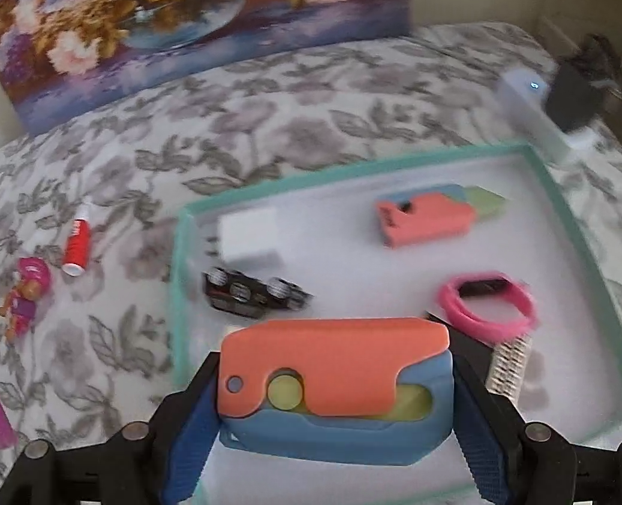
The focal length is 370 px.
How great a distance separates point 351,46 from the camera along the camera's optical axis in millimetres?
405

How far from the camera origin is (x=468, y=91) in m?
0.339

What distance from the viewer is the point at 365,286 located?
0.828 ft

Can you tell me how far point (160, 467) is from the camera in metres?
0.066

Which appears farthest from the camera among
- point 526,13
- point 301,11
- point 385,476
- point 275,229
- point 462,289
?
point 526,13

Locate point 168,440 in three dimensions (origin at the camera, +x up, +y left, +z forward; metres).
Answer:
(-0.043, 0.034, 0.073)

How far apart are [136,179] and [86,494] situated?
1.099ft

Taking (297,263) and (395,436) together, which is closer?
(395,436)

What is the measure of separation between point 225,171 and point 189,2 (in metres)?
0.236

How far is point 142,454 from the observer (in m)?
0.068

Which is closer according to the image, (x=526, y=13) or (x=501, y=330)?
(x=501, y=330)

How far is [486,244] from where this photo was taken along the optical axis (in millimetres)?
253

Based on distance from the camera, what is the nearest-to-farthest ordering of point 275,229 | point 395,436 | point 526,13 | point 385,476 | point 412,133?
point 395,436, point 385,476, point 275,229, point 412,133, point 526,13

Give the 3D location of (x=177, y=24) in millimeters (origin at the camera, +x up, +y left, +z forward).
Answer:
(279, 168, 369)

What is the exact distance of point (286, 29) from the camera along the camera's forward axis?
1.285ft

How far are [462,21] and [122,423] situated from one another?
0.643 meters

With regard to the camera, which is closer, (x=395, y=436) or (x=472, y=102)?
(x=395, y=436)

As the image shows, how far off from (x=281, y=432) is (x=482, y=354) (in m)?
0.143

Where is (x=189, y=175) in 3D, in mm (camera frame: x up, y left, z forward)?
(74, 116, 333)

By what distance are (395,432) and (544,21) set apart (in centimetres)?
64.0

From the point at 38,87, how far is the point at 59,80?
40 mm

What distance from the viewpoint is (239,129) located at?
1.158 ft

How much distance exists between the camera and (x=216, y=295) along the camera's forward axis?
0.777ft
